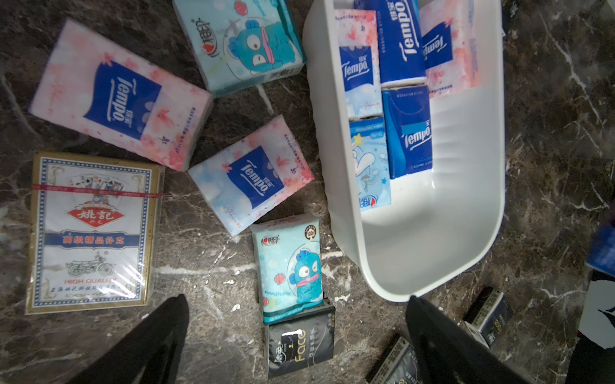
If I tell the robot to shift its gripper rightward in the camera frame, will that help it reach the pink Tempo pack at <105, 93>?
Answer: no
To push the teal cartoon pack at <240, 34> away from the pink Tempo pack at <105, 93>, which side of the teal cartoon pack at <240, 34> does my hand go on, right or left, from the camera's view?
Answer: left
